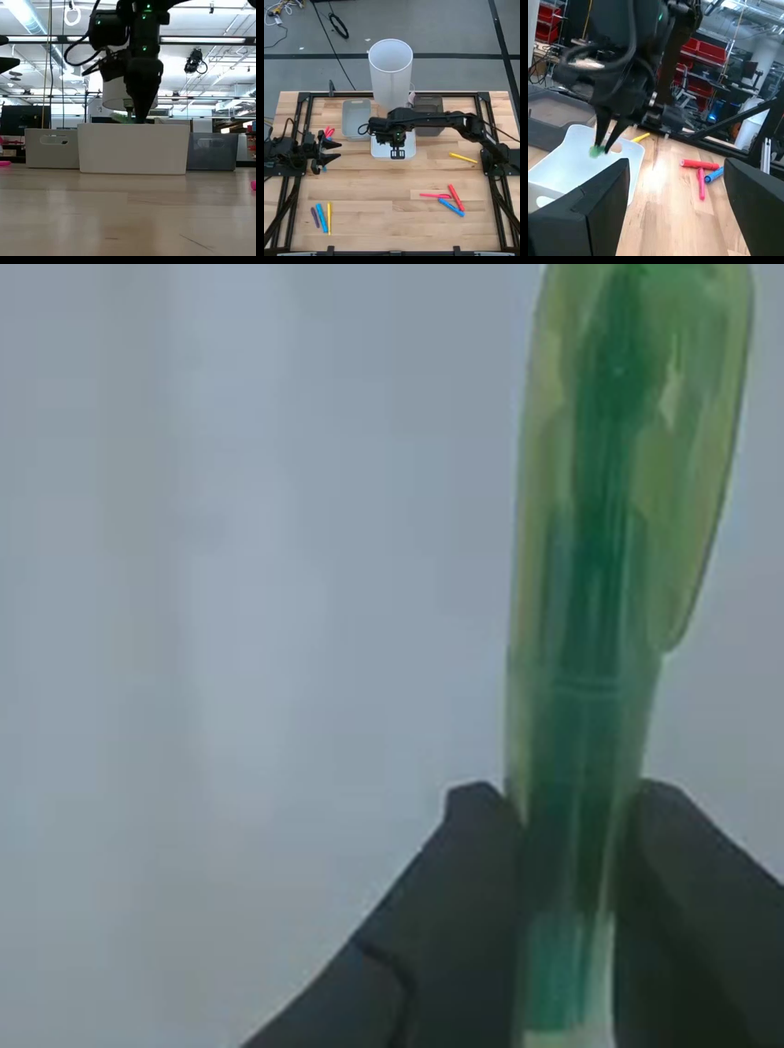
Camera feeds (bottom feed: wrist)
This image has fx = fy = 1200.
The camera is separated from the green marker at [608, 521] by 83 mm.
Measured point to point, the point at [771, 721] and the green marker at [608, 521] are 130 mm apart.
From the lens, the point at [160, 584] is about 190 mm away.
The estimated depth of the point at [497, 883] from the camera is 84 mm.
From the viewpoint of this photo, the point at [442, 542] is 189 mm away.
